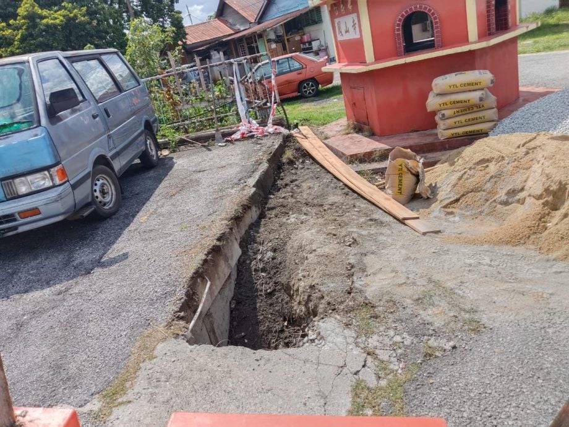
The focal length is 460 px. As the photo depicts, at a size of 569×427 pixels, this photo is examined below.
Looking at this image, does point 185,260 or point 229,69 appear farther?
point 229,69

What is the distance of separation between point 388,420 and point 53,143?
186 inches

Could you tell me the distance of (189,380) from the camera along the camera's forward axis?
3.07 m

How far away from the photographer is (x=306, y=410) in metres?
2.75

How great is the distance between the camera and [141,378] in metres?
3.14

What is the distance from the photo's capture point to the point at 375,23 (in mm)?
8055

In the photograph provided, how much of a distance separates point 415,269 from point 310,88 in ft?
42.9

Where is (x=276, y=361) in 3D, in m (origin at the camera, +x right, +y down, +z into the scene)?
(-0.05, 1.03, 3.23)

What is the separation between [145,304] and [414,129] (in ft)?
20.9

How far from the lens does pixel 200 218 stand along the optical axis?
5.60 metres

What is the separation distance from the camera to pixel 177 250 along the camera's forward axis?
15.9 ft

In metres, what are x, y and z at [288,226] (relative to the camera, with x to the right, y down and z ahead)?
(0.05, 0.16, 5.93)

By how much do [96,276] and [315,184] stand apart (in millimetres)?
3643

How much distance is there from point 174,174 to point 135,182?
24.9 inches

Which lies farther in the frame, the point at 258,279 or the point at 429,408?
the point at 258,279

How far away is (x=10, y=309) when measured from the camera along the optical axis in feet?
14.2

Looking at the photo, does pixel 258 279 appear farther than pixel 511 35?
No

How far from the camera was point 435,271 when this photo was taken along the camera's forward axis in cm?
412

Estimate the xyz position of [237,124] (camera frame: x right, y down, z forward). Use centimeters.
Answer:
(-101, -193, 1005)

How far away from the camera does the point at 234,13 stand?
3453 centimetres

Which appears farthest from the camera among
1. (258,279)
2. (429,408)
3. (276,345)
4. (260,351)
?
(258,279)

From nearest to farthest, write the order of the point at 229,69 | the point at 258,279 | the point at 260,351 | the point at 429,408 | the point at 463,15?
the point at 429,408 < the point at 260,351 < the point at 258,279 < the point at 463,15 < the point at 229,69

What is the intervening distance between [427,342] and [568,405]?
2078 mm
